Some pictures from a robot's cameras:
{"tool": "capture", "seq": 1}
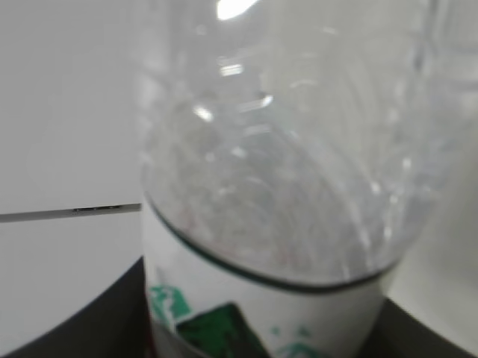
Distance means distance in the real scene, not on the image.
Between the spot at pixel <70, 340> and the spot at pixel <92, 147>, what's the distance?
Best guess: 0.282 meters.
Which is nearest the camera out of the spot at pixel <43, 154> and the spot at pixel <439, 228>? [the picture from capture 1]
The spot at pixel <439, 228> is closest.
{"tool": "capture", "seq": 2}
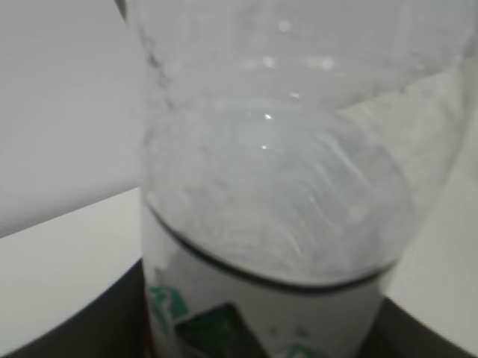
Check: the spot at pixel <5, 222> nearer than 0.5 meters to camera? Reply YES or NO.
YES.
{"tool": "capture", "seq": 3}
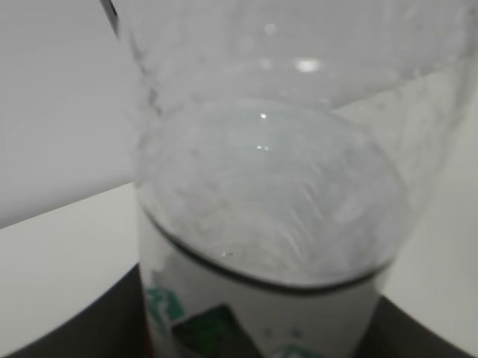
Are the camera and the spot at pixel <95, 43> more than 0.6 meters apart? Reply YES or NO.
NO.
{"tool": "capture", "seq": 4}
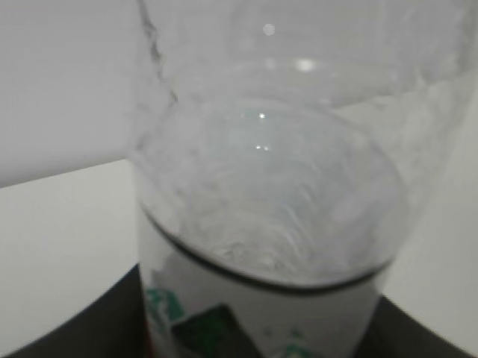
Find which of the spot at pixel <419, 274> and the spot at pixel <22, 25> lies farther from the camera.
My answer is the spot at pixel <22, 25>.
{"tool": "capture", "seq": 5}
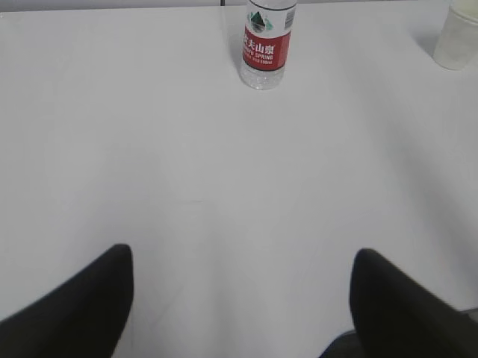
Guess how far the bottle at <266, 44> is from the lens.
0.465 meters or so.
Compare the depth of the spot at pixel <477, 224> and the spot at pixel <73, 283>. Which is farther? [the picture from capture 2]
The spot at pixel <73, 283>, by depth.
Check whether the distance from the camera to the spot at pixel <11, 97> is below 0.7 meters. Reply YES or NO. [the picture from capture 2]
YES.
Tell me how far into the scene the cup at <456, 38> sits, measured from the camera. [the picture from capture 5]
The cup at <456, 38> sits about 0.544 meters away.
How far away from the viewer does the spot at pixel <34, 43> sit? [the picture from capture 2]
The spot at pixel <34, 43> sits about 0.292 meters away.
